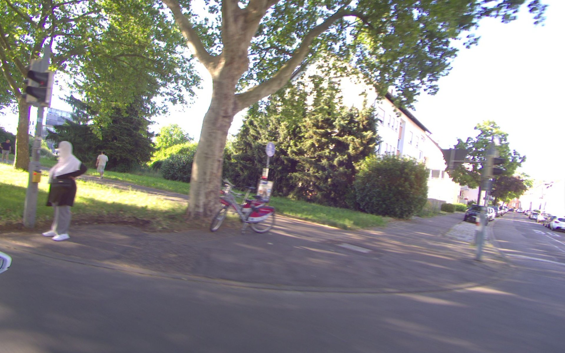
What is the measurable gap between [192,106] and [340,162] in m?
11.1

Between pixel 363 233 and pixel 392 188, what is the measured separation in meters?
7.94

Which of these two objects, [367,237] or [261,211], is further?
[367,237]

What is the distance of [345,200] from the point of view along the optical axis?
20528 mm

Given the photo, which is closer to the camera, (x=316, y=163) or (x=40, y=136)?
(x=40, y=136)

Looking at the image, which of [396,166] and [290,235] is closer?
[290,235]

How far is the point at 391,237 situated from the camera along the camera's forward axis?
10.1 meters

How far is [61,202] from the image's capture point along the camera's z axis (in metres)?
4.99

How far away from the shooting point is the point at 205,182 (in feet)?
24.3

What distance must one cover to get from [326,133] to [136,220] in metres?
17.3

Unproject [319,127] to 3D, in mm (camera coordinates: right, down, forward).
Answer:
(2765, -4225, 22390)

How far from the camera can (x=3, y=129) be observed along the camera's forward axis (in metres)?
66.1

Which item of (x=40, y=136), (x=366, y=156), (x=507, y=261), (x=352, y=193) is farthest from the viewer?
(x=366, y=156)

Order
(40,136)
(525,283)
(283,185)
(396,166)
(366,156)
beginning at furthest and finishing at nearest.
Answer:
1. (283,185)
2. (366,156)
3. (396,166)
4. (525,283)
5. (40,136)

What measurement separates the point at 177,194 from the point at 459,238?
13820mm

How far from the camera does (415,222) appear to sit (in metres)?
17.3

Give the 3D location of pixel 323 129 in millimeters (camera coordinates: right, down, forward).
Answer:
(3022, -4038, 22307)

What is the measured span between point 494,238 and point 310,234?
42.3ft

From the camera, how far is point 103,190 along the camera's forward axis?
1189 centimetres

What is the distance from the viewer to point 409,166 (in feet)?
56.8

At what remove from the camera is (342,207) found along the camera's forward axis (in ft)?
66.8

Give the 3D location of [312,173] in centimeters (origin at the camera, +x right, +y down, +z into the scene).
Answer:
(213, -80, 2167)

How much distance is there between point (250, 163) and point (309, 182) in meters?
7.50
